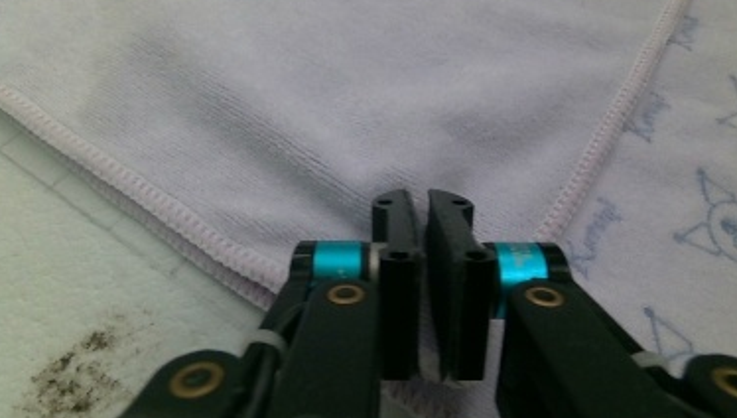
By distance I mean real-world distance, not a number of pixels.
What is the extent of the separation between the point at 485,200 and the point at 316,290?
0.203ft

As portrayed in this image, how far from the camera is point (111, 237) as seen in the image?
115mm

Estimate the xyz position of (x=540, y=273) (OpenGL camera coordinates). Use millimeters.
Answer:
(32, -12, -78)

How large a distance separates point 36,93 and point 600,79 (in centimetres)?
18.3

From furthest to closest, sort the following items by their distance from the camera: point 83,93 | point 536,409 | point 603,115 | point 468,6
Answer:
point 468,6 → point 603,115 → point 83,93 → point 536,409

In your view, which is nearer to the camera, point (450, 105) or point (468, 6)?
point (450, 105)

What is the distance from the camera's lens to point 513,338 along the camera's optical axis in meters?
0.069

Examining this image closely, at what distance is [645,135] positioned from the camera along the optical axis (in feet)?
0.462

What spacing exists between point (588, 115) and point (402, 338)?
108 mm

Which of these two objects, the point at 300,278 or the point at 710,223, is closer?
the point at 300,278

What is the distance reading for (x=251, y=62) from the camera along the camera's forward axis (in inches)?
5.44

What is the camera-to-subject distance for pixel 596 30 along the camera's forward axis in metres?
0.169

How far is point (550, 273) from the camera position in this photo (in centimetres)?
7.8

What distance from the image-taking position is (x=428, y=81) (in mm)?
145

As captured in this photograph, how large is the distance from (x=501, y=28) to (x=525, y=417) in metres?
0.146

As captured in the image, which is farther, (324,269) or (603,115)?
(603,115)

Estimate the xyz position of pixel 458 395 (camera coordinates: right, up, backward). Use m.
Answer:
(0.018, -0.037, -0.085)

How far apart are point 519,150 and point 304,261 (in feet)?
0.260

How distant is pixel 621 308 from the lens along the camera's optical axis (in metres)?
0.099

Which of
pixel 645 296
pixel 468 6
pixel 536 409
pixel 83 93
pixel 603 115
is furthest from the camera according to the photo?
pixel 468 6

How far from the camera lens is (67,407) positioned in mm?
94

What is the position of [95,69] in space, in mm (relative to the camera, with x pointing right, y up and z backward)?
(-82, 42, -130)

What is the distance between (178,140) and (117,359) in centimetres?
5.6
